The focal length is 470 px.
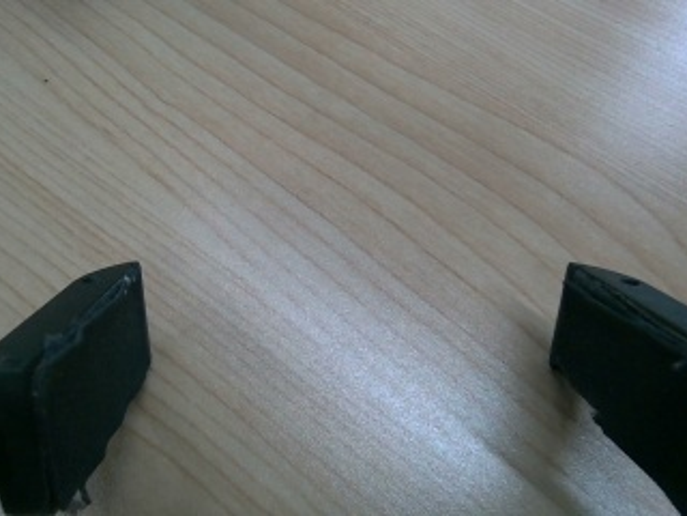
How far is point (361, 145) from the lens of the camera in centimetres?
12.8

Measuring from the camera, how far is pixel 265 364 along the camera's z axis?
0.325 ft

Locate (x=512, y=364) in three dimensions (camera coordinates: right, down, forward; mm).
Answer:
(36, 23, 103)

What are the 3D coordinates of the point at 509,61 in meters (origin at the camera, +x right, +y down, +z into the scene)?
(0.051, -0.060, 0.147)

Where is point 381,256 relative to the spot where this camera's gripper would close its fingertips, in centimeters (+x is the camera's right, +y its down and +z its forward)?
(0.9, -0.7, 0.0)

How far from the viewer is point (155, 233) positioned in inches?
4.41

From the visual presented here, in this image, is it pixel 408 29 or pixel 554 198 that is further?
pixel 408 29

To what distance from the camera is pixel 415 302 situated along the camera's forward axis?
108 millimetres

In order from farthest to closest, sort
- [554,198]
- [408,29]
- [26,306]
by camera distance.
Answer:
[408,29] → [554,198] → [26,306]

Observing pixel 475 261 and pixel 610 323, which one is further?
pixel 475 261

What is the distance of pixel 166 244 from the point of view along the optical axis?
0.111 m

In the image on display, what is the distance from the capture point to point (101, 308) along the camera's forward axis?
67 millimetres

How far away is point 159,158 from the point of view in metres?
0.123

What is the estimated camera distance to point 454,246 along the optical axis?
0.379 feet

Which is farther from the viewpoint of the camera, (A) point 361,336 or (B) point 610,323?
(A) point 361,336

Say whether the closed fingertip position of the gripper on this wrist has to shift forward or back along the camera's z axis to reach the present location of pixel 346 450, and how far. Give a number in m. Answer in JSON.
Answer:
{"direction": "back", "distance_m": 0.020}

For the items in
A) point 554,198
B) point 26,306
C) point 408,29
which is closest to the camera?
point 26,306

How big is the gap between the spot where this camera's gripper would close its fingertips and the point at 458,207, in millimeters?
35

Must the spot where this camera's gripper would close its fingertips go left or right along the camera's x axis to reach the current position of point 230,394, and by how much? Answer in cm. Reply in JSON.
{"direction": "left", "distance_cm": 2.4}

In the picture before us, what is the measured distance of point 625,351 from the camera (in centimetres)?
7.3

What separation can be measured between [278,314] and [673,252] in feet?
0.316

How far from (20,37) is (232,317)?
0.400ft

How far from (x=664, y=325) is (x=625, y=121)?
92mm

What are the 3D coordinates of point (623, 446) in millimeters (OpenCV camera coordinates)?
(43, 29, 75)

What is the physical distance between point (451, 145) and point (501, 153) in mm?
13

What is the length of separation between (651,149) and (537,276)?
5.5cm

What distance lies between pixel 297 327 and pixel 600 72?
12.2 centimetres
